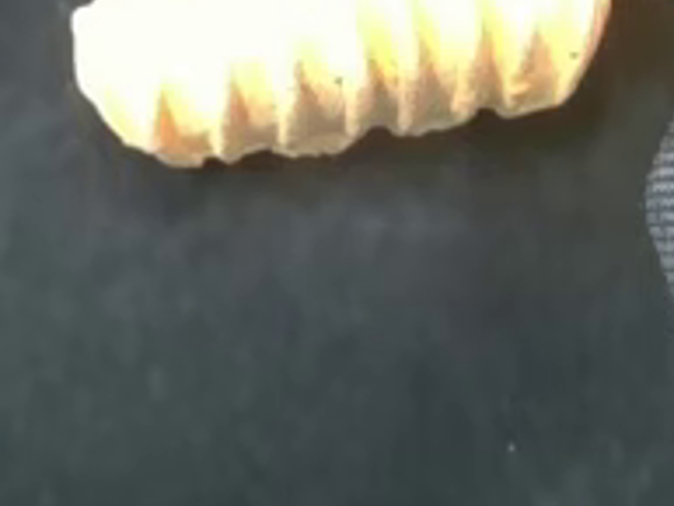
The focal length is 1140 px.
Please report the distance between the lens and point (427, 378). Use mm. 297 mm
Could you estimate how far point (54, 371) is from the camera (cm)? 30.0 cm
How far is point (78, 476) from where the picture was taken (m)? 0.289 m
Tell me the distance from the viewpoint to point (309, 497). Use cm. 28.6 cm
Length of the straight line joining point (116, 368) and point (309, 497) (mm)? 61 mm
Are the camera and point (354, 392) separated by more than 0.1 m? Yes
